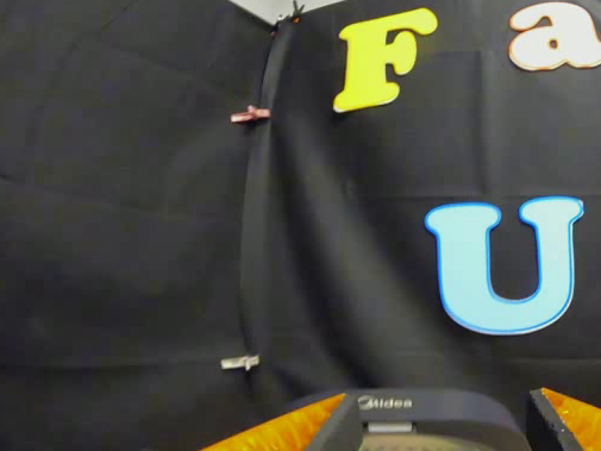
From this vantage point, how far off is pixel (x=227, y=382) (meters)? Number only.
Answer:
0.898
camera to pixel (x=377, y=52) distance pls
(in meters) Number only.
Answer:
0.920
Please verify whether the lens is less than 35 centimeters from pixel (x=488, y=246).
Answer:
No.
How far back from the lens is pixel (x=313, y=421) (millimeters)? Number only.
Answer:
126
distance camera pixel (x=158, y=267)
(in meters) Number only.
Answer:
0.836
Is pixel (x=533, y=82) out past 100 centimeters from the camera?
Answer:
No.
